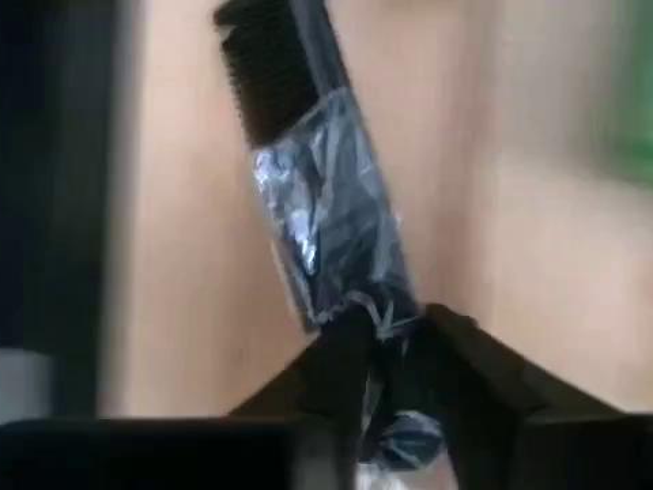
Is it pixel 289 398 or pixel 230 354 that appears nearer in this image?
pixel 289 398

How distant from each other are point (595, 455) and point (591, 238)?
0.178 ft

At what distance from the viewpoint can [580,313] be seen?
0.282ft

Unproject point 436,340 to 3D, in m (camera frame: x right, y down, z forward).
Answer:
(0.022, 0.020, 0.088)

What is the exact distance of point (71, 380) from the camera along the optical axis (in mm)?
102

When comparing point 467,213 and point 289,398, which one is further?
point 467,213

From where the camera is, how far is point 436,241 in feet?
0.287

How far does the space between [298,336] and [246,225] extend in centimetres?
2.6

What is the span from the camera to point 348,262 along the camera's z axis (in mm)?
92

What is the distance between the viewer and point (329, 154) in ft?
0.306

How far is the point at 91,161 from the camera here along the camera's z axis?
99mm

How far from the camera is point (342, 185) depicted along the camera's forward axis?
9.3 centimetres

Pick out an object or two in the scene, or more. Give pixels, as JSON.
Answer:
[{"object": "clear-wrapped dark comb", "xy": [323, 219]}]

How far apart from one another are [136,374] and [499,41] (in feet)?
0.338

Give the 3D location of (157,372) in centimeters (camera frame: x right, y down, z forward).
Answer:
(-3.7, 2.8, 9.9)

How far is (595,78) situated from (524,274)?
40 millimetres

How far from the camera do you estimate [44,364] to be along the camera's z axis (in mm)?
102
